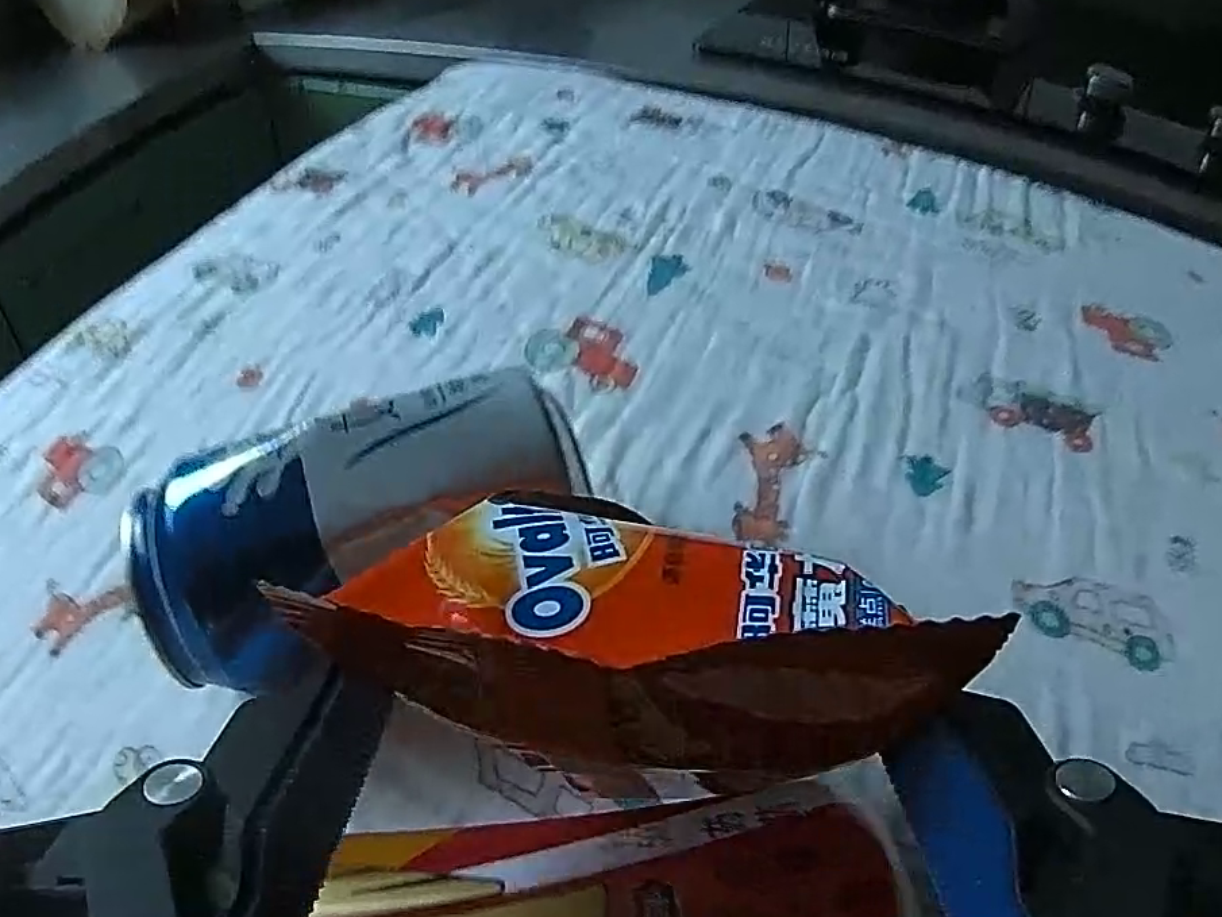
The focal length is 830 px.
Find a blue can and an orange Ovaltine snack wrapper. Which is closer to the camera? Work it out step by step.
Blue can: pixel (297, 509), depth ≈ 16.8 cm
Orange Ovaltine snack wrapper: pixel (567, 631), depth ≈ 9.2 cm
Depths: 9.2 < 16.8
Answer: orange Ovaltine snack wrapper
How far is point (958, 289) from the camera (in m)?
0.33
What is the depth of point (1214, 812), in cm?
16.1
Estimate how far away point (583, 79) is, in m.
0.51
